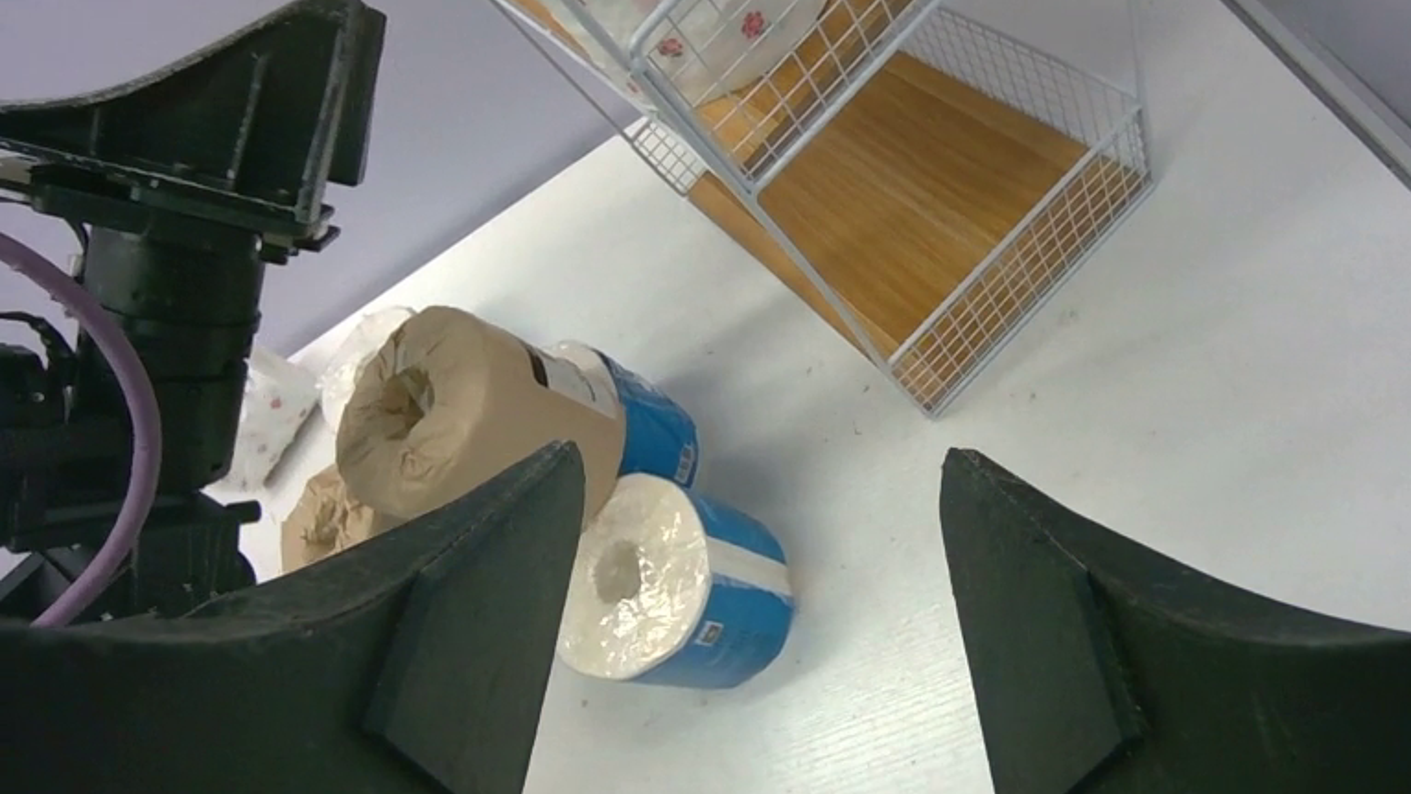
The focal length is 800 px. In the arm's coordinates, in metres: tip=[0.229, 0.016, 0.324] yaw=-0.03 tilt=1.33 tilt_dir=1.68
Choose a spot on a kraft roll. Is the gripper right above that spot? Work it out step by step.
Kraft roll: at (463, 400)
Spot straight below the gripper: (1061, 626)
Error right in the image ≈ -0.220 m
Error up in the image ≈ 0.091 m
Image right, in the arm's axes = (cos(yaw), sin(yaw)) = (cos(-0.03), sin(-0.03)) = (1.000, -0.030)
Image up, in the arm's axes = (-sin(yaw), cos(yaw)) = (0.030, 1.000)
Move = error right * image right + error up * image up = -0.220 * (1.000, -0.030) + 0.091 * (0.030, 1.000) = (-0.217, 0.098) m
New position = tip + move = (0.229, 0.016) + (-0.217, 0.098) = (0.012, 0.114) m
Length of the move = sqrt((-0.217)^2 + 0.098^2) = 0.238 m
Lined up (within 0.02 m)? 0.238 >= 0.02, so no
